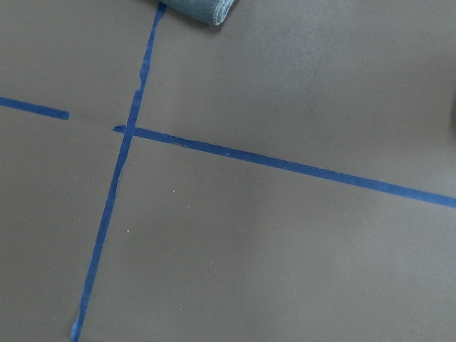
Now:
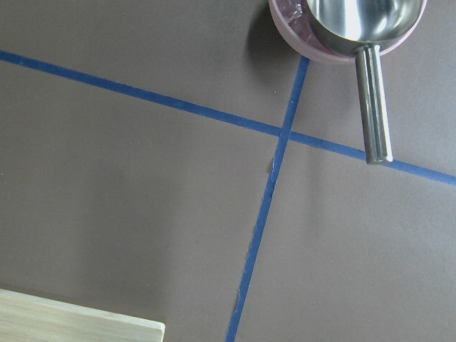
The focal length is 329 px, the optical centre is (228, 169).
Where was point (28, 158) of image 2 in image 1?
[237, 247]
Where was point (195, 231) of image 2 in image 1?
[410, 321]
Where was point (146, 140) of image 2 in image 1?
[353, 225]
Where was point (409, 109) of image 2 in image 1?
out of view
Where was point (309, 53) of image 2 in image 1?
out of view
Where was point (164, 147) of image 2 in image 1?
[372, 231]
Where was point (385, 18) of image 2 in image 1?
out of view
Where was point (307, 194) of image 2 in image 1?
out of view
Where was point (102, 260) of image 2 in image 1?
out of view
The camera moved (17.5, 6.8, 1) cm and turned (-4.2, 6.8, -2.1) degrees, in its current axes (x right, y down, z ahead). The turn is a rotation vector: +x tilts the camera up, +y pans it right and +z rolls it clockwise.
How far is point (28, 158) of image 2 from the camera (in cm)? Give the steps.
Match in image 1: (237, 247)
Lens distortion: small
With the camera's turn undone = (237, 247) rotated by (4.2, -6.8, 2.1) degrees = (196, 222)
Disparity in x = 196 - 28 = 168 px
Pixels from centre = 196 - 228 = -32 px
Depth = (focal length × move right - pixels from centre × move ahead) / disparity = (329 × 17.5 - (-32) × 1) / 168 = (5757.5 - (-32)) / 168 = 5789.5 / 168 = 34.5 cm
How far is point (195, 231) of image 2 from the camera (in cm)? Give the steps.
Match in image 1: (410, 321)
Lens distortion: small
With the camera's turn undone = (410, 321) rotated by (4.2, -6.8, 2.1) degrees = (353, 291)
Disparity in x = 353 - 195 = 158 px
Pixels from centre = 353 - 228 = 125 px
Depth = (focal length × move right - pixels from centre × move ahead) / disparity = (329 × 17.5 - 125 × 1) / 158 = (5757.5 - 125) / 158 = 5632.5 / 158 = 35.6 cm
